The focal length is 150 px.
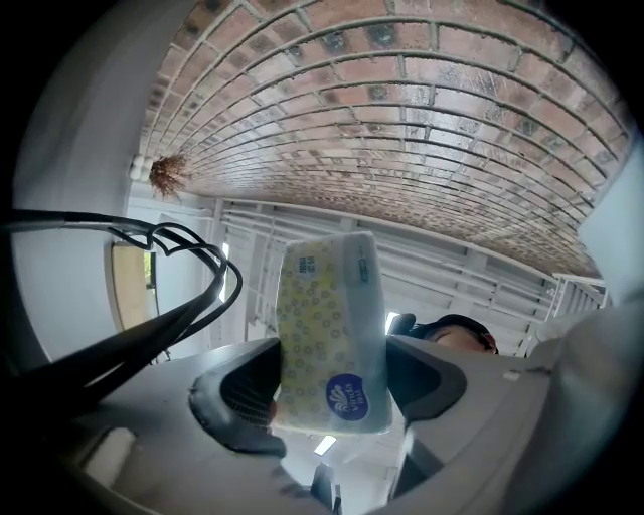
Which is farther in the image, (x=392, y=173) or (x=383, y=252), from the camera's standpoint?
(x=383, y=252)

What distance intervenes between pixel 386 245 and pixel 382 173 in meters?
1.040

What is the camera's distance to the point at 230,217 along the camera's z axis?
2380 mm

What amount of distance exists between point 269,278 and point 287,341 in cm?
263.2

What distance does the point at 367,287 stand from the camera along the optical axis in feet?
0.329

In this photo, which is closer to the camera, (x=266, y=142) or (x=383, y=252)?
(x=266, y=142)

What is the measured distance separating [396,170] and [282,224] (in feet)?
5.583

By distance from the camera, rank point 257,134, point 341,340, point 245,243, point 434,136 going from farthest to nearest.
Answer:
point 245,243 > point 257,134 > point 434,136 > point 341,340

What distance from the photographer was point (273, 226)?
1956mm

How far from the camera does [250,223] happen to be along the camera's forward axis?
7.098 feet

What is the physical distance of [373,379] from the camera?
0.272ft

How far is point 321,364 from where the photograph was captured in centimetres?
9.0

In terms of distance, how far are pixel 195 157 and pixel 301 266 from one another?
1077 millimetres

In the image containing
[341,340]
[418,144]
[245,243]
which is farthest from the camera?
[245,243]

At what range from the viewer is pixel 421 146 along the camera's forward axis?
30.5 centimetres

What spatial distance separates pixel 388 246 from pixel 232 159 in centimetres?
145.0

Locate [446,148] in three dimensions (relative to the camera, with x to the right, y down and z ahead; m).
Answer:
(0.308, -0.277, 0.268)

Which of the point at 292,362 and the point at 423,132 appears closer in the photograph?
the point at 292,362

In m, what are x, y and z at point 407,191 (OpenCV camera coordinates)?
(0.383, -0.307, 0.612)

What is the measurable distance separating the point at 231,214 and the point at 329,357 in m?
2.955

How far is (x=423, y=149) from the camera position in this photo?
0.312 m

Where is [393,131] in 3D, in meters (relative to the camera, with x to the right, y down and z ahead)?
(0.174, -0.315, 0.290)

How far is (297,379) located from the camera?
0.090 m
